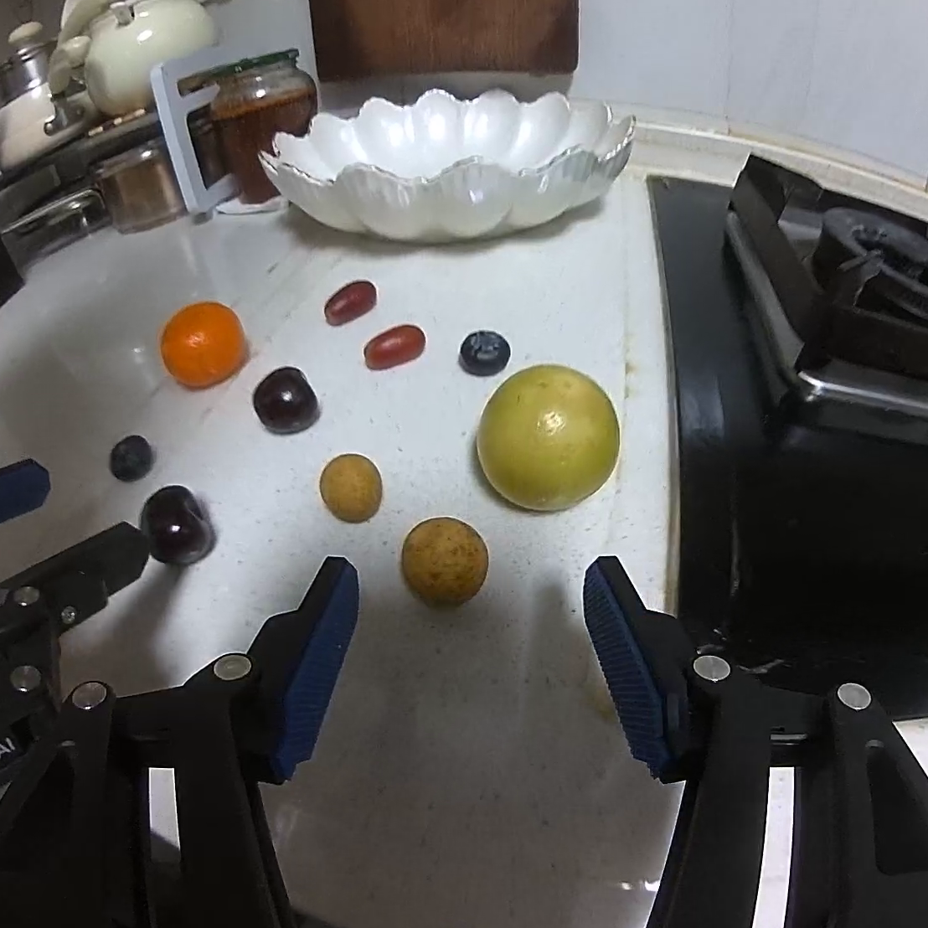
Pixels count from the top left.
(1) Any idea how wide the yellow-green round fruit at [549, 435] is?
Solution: roughly 4.6 centimetres
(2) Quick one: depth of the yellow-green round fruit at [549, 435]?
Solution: roughly 15.4 centimetres
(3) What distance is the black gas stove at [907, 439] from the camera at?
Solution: roughly 18.1 centimetres
